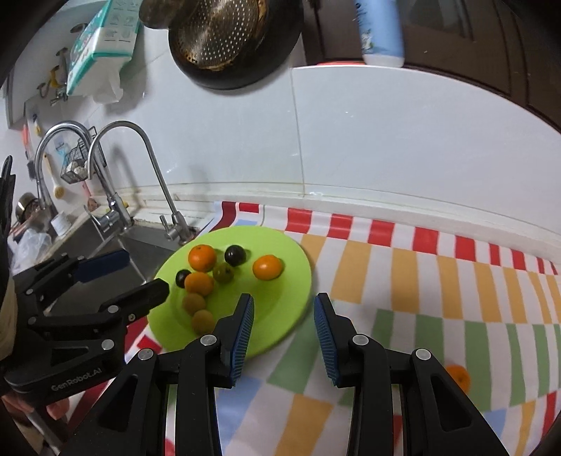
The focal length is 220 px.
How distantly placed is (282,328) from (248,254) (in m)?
0.137

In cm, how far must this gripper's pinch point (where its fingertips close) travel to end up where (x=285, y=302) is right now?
10.5

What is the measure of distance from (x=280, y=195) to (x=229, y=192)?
108 millimetres

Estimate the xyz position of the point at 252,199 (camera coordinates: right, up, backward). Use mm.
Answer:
(-56, 75, -382)

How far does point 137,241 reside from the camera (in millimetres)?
438

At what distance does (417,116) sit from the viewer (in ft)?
0.681

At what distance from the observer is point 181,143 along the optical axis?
37.2 cm

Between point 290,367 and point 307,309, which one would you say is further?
point 307,309

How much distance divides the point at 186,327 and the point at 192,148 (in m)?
0.329

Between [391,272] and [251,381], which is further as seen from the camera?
[391,272]

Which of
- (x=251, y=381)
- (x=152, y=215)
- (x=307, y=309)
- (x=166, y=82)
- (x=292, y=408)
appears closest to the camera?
(x=292, y=408)

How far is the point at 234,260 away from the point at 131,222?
16.85 inches

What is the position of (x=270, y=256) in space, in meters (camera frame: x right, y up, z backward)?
(-0.016, -0.019, -0.263)

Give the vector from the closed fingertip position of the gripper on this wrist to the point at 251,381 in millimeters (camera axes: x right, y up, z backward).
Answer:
(-32, -98, -47)

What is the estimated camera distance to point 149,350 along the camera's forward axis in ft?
0.221

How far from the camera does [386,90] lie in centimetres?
20.3

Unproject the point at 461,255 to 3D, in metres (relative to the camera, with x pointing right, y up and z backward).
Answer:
(0.275, -0.022, -0.250)

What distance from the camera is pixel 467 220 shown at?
0.247m

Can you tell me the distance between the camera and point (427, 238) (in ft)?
0.917

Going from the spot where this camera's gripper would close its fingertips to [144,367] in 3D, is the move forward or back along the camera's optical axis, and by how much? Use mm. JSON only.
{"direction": "back", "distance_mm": 72}

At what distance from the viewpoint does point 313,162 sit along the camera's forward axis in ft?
1.028

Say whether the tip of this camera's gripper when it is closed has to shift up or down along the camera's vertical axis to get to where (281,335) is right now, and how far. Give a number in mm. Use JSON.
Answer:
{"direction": "down", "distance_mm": 54}

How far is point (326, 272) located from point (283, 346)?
0.369ft

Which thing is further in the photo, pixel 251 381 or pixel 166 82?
pixel 166 82

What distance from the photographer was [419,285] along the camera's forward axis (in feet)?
0.762

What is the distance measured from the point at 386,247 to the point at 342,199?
10.0cm

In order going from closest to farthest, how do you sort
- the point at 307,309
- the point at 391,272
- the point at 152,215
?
1. the point at 307,309
2. the point at 391,272
3. the point at 152,215
